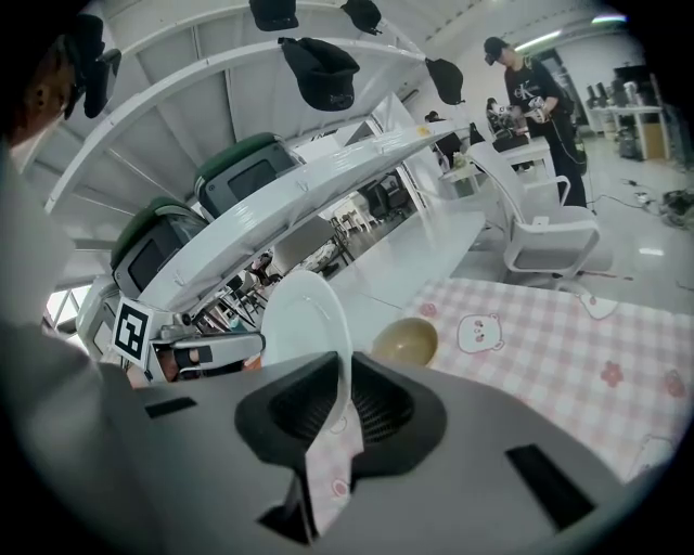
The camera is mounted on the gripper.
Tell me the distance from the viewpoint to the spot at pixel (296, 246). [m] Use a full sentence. Along the camera's viewing axis, the spot at pixel (296, 246) is 0.954 m out.
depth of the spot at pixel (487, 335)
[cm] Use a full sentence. The camera is separated from the spot at pixel (487, 335) by 21.1 cm.
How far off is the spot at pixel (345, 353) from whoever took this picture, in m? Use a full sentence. The z-distance from the camera to the spot at pixel (345, 353) is 0.109 m.
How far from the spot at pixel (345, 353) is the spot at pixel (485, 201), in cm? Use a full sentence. From the spot at pixel (485, 201) to the spot at pixel (345, 353) it is 102.8 cm.
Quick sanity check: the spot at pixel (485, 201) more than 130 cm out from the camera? no
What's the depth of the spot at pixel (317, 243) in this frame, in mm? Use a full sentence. Seen from the camera, the spot at pixel (317, 243) lies at a depth of 992 mm.
